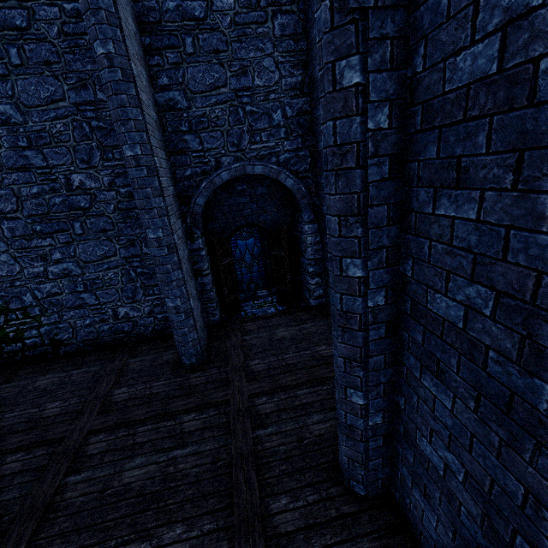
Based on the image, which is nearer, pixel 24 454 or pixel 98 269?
pixel 24 454

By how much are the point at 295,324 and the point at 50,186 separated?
690 cm

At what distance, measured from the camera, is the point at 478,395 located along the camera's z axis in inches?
73.0

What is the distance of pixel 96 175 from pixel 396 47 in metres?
6.82

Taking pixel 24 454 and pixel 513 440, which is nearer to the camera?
pixel 513 440

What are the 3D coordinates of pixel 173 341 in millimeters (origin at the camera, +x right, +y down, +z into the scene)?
(-2826, 1888, 7695)

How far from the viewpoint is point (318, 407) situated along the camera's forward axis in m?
4.98

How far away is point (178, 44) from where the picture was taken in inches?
233

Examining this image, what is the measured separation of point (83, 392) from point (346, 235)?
22.4 feet

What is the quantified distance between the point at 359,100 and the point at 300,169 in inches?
212

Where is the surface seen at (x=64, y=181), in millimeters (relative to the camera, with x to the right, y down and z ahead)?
(-4877, -2164, 6383)

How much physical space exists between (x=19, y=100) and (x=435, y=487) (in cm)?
947

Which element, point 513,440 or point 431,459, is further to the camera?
point 431,459

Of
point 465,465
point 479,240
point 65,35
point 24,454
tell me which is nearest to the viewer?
point 479,240

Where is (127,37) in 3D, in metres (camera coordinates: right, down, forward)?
(-2.48, -4.00, 4.63)

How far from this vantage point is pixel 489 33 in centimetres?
138

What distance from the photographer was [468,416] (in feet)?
6.48

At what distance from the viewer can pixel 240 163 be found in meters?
6.81

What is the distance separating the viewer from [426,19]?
1743 millimetres

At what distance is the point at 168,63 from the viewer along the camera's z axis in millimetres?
6004

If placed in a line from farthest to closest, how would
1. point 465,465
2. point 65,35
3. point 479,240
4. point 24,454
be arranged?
point 65,35
point 24,454
point 465,465
point 479,240

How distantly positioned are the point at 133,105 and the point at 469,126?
514 centimetres

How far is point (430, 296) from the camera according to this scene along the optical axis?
7.09 ft
